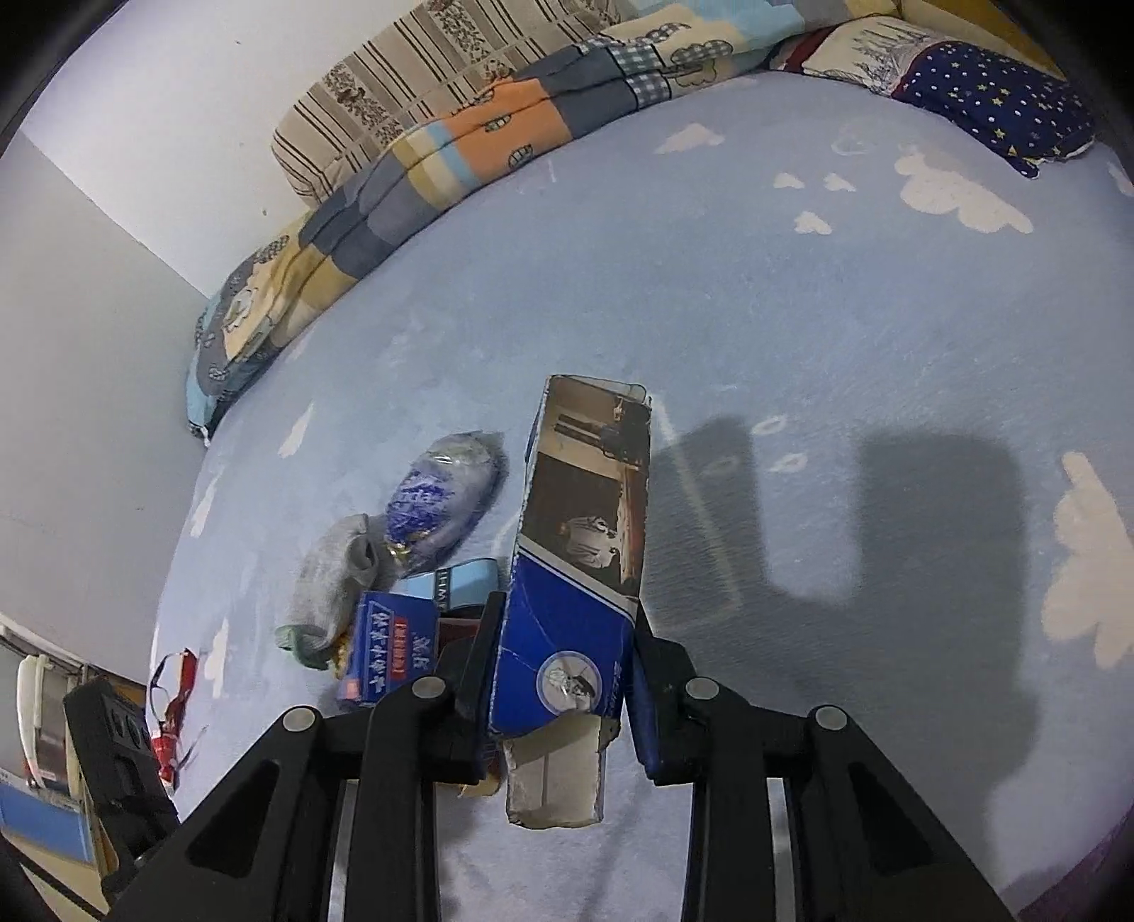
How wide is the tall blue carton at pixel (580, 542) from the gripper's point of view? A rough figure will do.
29 mm
